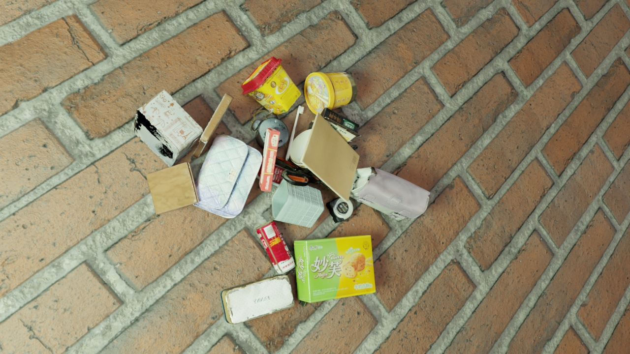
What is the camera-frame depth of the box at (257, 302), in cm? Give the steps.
Opposite edges: (223, 308), (291, 289)
Real size parallel to the image plane ≈ 17.6 cm
Size in the image = √((291 − 223)² + (308 − 289)²) = 71 px
Focal length ≈ 450 px
Depth = focal length × real size / size in the image = 450 × 17.6 / 71 = 111.5 cm
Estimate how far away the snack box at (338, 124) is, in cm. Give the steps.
Opposite edges: (326, 108), (356, 137)
Real size parallel to the image plane ≈ 11.6 cm
Size in the image = √((356 − 326)² + (137 − 108)²) = 42 px
Depth = focal length × real size / size in the image = 450 × 11.6 / 42 = 124.3 cm
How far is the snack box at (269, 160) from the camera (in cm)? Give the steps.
Opposite edges: (273, 128), (264, 191)
Real size parallel to the image plane ≈ 16.0 cm
Size in the image = √((273 − 264)² + (191 − 128)²) = 64 px
Depth = focal length × real size / size in the image = 450 × 16.0 / 64 = 112.5 cm
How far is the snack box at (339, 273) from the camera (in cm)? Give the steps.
Opposite edges: (295, 272), (373, 265)
Real size parallel to the image plane ≈ 20.8 cm
Size in the image = √((373 − 295)² + (272 − 265)²) = 78 px
Depth = focal length × real size / size in the image = 450 × 20.8 / 78 = 120.0 cm
